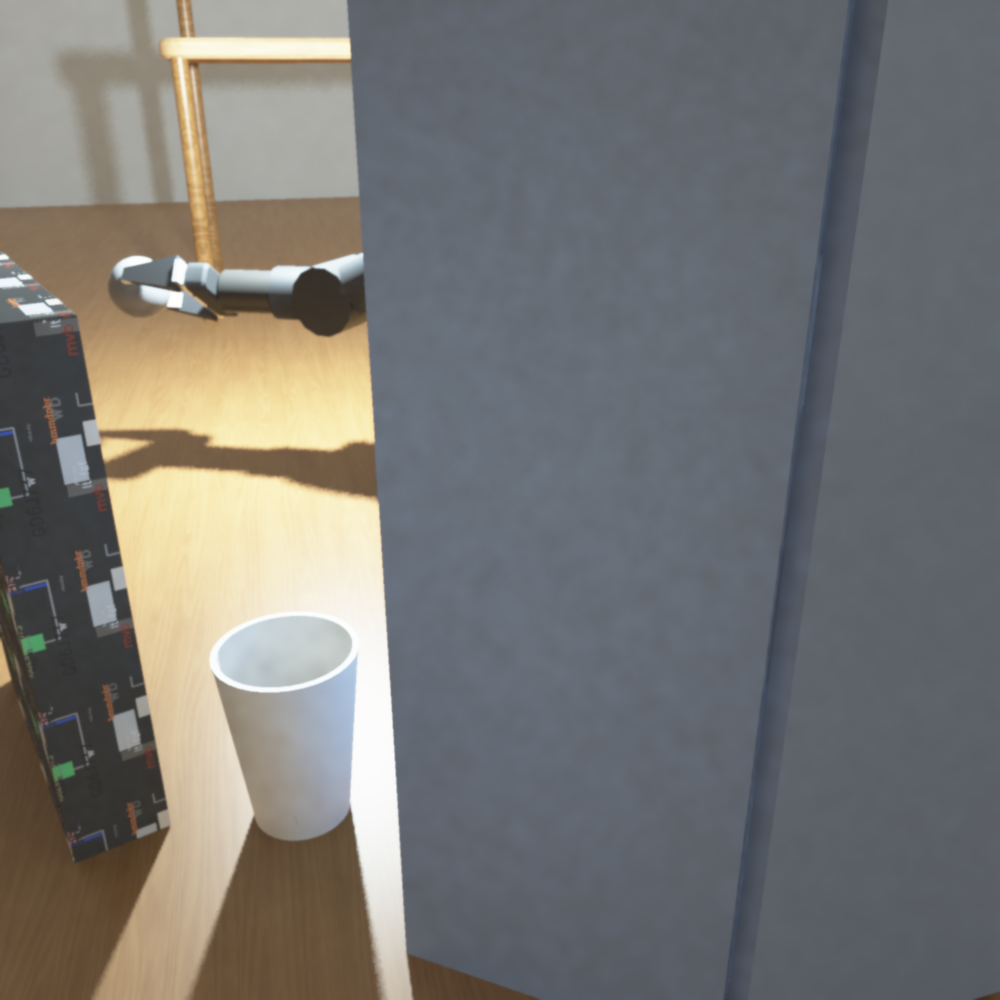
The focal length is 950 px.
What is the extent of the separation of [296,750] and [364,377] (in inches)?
36.89

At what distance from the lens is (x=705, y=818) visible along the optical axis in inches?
14.55

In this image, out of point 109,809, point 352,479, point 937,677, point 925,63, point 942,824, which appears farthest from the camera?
point 352,479

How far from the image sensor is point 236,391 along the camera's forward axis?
132.5cm

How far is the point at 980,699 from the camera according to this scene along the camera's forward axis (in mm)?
360

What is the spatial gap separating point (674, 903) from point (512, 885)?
0.241ft

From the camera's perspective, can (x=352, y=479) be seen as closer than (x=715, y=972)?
No

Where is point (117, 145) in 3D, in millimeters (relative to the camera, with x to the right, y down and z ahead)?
(-1343, -1244, 3345)

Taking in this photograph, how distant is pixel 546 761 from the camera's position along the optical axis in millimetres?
389

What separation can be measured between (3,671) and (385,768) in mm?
311

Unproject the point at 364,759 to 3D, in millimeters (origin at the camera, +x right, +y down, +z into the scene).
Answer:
(-86, 164, 602)

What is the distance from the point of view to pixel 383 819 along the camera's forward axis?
553mm

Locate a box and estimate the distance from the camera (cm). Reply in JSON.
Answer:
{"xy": [68, 583], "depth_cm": 46.9}

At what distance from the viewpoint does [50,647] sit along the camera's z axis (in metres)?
0.475

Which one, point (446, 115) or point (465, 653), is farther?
point (465, 653)

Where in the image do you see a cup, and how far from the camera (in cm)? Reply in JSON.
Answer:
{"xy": [293, 722], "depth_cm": 49.6}

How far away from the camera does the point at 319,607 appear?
778 mm

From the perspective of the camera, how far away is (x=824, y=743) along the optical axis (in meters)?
0.345

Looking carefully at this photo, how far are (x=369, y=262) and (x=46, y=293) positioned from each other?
0.751ft
